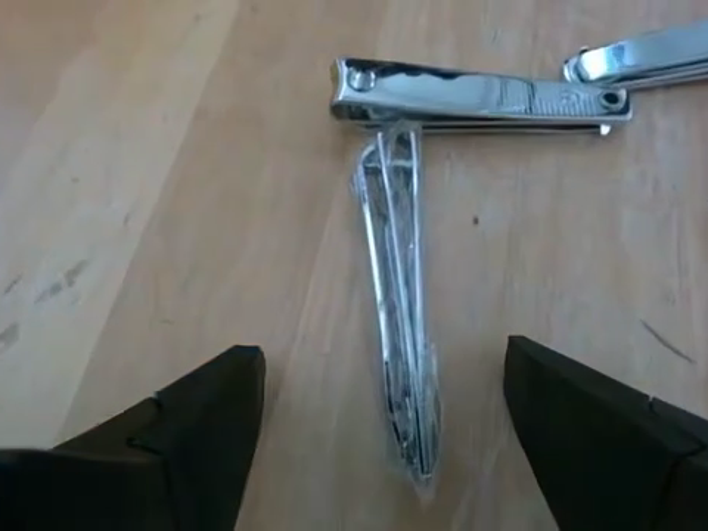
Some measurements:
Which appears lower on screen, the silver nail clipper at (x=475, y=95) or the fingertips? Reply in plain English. The fingertips are lower in the photo.
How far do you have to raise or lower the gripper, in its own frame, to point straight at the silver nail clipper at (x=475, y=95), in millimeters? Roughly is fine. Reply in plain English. In the wrist view, the vertical jog that puts the tool tip in line with the silver nail clipper at (x=475, y=95) is 56 mm up.
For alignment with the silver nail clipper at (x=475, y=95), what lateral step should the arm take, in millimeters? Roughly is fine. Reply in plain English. Taken left-right from the claw, the silver nail clipper at (x=475, y=95) is located 26 mm to the right.
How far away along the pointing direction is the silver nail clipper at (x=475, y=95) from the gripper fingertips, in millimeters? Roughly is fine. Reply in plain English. Ignoring sideways offset, the silver nail clipper at (x=475, y=95) is ahead of the fingertips along the gripper's axis by 38 mm.
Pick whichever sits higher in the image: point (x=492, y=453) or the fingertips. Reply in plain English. In the image, the fingertips appear higher than point (x=492, y=453).
